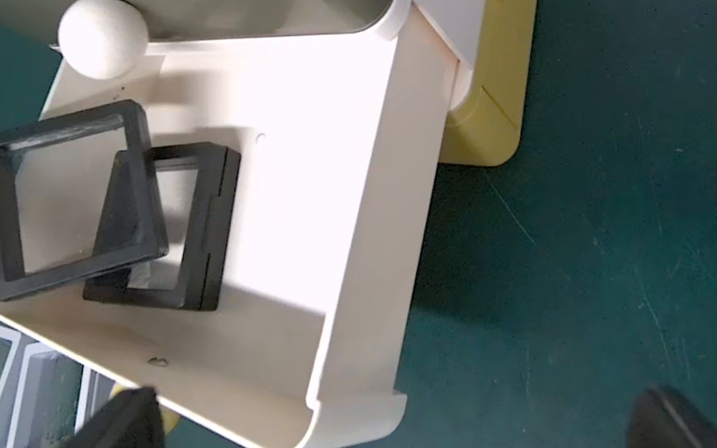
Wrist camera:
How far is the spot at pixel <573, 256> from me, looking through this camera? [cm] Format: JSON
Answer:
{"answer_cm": 28.5}
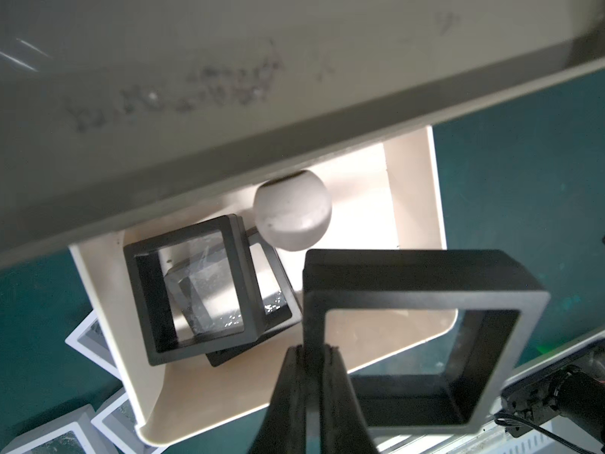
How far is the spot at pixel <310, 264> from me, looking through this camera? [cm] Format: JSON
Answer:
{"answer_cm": 8.0}
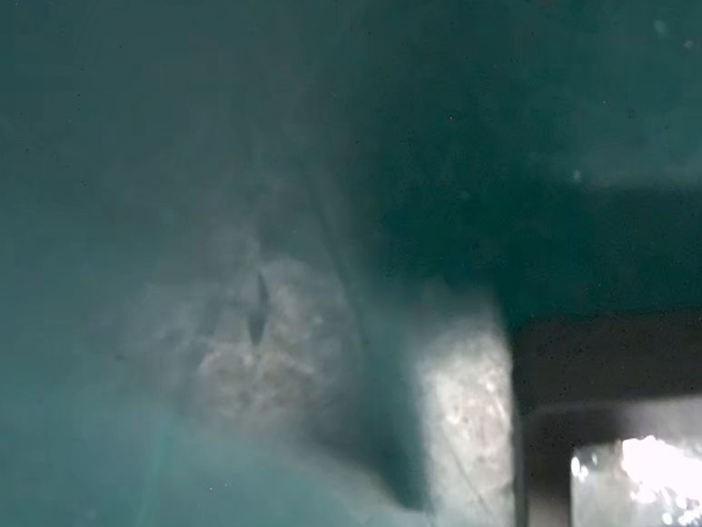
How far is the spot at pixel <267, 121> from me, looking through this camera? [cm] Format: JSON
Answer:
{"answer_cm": 8.1}
